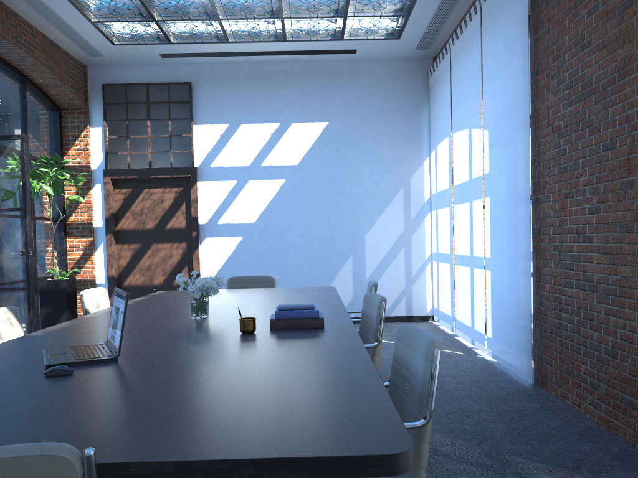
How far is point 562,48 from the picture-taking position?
4106mm

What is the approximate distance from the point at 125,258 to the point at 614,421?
23.0ft

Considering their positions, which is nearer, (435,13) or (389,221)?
(435,13)

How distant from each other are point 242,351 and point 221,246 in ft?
20.2

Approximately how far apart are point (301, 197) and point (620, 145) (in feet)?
17.9

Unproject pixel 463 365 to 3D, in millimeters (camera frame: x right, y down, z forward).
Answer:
(1455, 1046, 5546)

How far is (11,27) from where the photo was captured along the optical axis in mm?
6242

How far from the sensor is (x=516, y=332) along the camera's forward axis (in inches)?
196

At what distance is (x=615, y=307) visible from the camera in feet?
11.4

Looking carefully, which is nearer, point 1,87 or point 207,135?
point 1,87

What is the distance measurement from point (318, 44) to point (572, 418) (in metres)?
5.85

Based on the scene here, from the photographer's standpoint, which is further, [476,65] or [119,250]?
[119,250]

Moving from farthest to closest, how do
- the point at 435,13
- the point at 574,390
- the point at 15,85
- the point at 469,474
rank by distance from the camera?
the point at 15,85, the point at 435,13, the point at 574,390, the point at 469,474

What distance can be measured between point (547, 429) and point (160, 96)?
7020 millimetres

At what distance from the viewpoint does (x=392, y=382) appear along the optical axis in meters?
2.38

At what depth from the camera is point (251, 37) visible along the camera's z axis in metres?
7.36

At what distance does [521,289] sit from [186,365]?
11.5ft

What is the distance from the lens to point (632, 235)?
3.27 m

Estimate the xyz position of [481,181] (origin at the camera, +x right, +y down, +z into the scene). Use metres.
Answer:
(1.73, -0.85, 5.86)

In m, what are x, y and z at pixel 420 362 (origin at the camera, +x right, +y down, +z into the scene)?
(0.37, 0.37, 2.03)

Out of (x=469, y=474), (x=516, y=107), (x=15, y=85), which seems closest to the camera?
(x=469, y=474)

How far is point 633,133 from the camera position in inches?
127

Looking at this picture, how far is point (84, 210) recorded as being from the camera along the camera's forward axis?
27.3 feet
